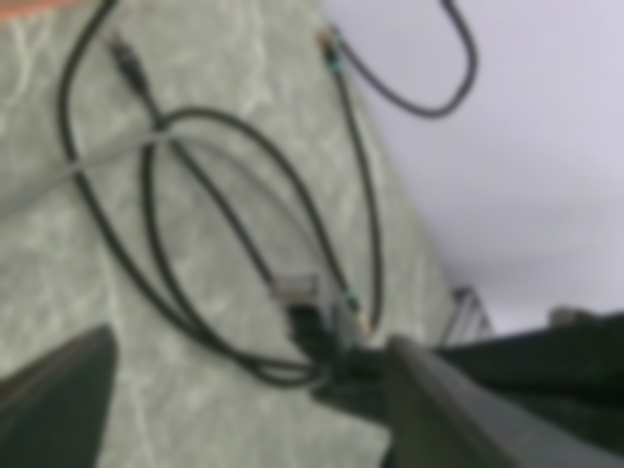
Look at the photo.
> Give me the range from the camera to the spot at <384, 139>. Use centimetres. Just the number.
75.9
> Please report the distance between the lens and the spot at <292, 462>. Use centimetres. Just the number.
46.4
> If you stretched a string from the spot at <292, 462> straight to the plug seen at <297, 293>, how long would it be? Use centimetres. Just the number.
35.1
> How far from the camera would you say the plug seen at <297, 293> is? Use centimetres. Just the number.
14.9
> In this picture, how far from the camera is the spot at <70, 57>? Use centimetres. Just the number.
37.7
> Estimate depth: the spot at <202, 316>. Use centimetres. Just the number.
43.0
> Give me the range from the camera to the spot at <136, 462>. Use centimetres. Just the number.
35.5
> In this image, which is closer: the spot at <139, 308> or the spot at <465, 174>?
spot at <139, 308>
